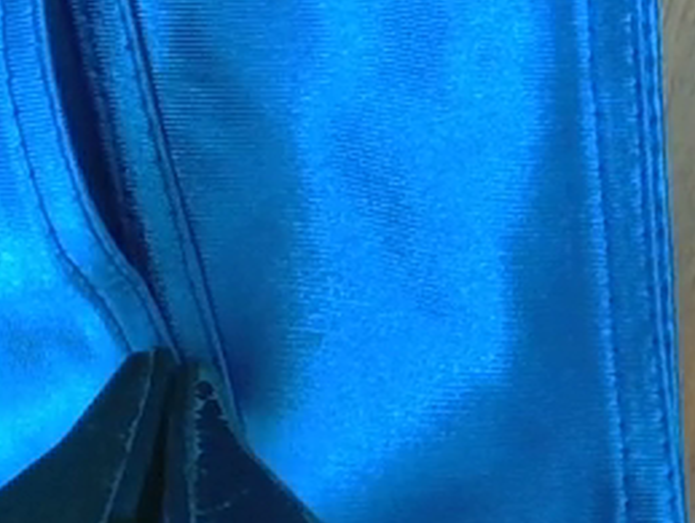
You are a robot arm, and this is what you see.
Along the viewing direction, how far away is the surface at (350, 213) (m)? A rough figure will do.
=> 0.14 m
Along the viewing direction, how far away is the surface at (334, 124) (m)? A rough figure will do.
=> 0.14 m
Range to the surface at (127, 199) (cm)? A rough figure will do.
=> 14 cm
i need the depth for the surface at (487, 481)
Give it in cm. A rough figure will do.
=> 16 cm
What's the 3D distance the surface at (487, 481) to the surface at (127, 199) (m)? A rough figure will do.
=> 0.07 m
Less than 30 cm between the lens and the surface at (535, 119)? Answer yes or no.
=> Yes
